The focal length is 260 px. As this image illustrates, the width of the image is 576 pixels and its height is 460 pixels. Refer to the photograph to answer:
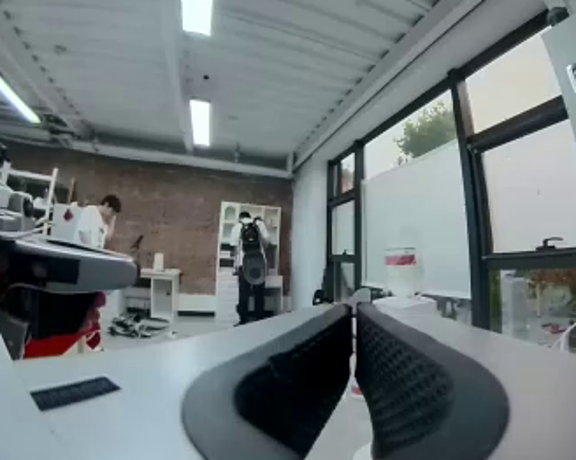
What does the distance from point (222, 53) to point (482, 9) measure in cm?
233.1

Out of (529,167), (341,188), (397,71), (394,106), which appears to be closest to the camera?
(529,167)

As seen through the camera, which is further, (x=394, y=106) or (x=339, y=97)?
(x=339, y=97)

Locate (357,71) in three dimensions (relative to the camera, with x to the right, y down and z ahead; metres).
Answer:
(0.658, -1.618, 2.319)

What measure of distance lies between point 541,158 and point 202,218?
15.395ft

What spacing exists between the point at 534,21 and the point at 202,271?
5.234m

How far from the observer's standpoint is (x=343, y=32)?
1.835m

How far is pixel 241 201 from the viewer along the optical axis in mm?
4844

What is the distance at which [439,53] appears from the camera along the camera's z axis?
1510 mm

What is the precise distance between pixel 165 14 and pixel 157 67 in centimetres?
110.4

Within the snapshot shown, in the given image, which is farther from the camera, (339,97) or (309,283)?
(309,283)

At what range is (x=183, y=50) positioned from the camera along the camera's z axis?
2183 mm

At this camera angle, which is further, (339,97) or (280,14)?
(339,97)

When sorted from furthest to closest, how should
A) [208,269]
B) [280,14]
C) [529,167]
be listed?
[208,269]
[280,14]
[529,167]

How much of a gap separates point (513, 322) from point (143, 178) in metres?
5.338

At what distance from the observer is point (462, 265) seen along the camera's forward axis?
174.5cm

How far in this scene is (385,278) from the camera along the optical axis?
277.5 cm

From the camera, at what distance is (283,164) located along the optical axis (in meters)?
4.994

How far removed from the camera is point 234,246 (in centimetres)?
465.2

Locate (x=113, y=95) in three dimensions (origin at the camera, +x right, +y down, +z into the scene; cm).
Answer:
(-245.6, -165.5, 313.4)

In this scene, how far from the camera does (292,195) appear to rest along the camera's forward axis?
5018 millimetres

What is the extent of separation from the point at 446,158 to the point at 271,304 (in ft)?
12.165

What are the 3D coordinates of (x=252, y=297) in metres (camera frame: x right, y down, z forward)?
(-0.611, 1.128, 4.585)
